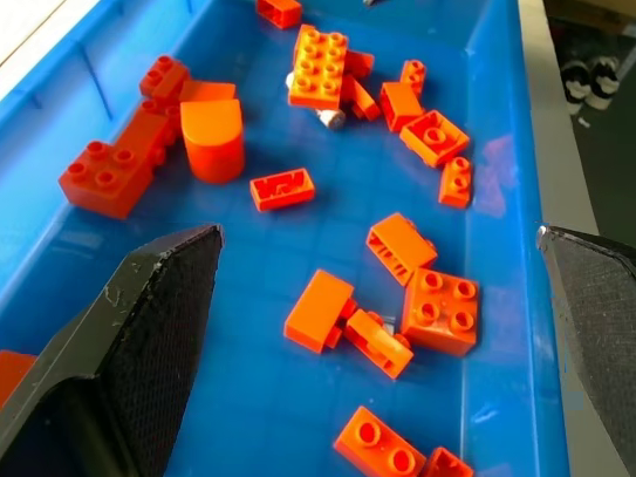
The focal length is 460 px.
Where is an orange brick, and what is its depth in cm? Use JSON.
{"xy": [439, 314], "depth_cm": 19.4}
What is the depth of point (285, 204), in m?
0.229
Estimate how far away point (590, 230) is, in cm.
26.1
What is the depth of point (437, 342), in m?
0.195
